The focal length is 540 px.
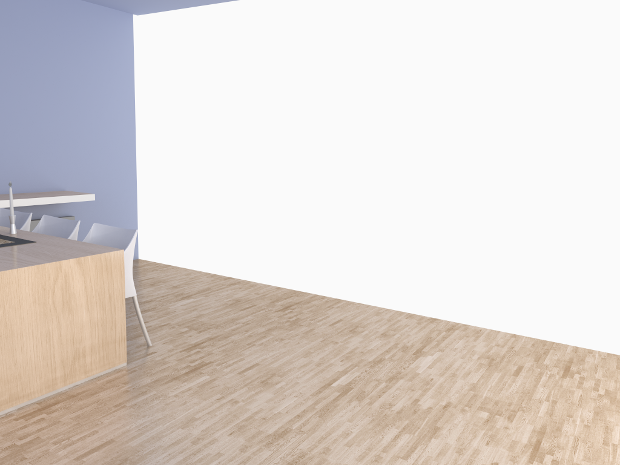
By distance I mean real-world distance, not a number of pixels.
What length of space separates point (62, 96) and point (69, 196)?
1.07 meters

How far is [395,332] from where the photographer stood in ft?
13.1

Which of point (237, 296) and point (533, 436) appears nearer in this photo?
point (533, 436)

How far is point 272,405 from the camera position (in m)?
2.82

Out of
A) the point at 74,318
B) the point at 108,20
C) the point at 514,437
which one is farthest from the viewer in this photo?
the point at 108,20

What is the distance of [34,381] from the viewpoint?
2.77 m

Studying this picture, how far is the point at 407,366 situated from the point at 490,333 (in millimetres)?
991

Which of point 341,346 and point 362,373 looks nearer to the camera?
point 362,373

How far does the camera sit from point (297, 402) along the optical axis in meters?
2.87

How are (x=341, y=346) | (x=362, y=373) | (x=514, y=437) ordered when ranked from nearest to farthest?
(x=514, y=437), (x=362, y=373), (x=341, y=346)

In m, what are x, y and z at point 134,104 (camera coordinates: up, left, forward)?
(1.42, 1.94, 5.94)

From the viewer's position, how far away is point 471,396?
9.83 ft

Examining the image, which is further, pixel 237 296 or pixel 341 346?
pixel 237 296

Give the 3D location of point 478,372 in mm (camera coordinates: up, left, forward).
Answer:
(-866, -1042, 3318)

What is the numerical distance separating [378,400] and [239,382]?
0.80m

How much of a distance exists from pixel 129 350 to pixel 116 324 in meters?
0.41

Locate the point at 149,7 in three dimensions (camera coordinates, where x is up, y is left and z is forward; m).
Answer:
(2.30, 1.63, 5.48)

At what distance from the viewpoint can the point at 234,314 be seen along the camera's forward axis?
14.1ft

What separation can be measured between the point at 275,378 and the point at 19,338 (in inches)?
54.0

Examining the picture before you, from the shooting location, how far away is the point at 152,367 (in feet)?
10.7

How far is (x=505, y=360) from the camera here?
11.6 ft

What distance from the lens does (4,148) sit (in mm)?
4804

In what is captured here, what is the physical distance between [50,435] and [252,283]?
2.89 meters
